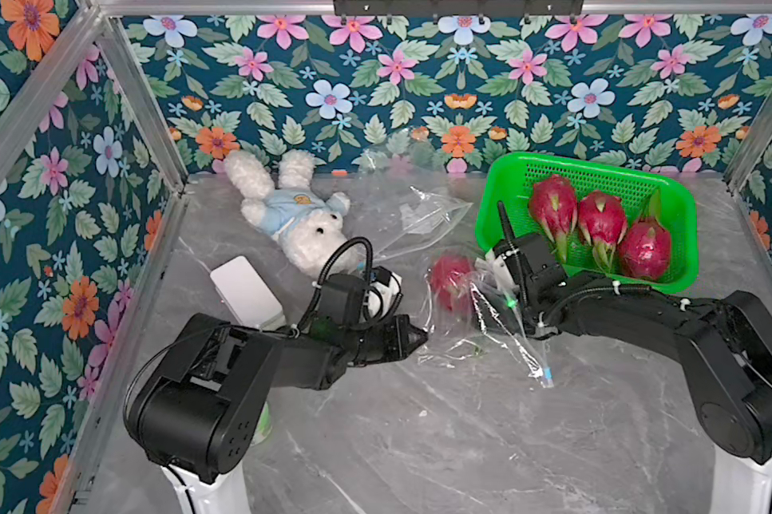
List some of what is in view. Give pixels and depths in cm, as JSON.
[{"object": "pink dragon fruit in right bag", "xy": [603, 216], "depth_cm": 103.9}, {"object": "black hook rail", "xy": [386, 5], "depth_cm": 92.7}, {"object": "white plush bear toy", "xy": [287, 205], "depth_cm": 105.4}]
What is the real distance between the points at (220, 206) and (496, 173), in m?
0.56
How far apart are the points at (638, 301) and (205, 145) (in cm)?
91.8
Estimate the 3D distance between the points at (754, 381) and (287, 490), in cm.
63.1
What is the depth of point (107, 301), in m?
1.03
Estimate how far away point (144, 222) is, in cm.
115.3
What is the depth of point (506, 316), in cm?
84.6
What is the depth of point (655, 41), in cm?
102.3
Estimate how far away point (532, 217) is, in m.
1.11
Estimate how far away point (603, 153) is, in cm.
122.1
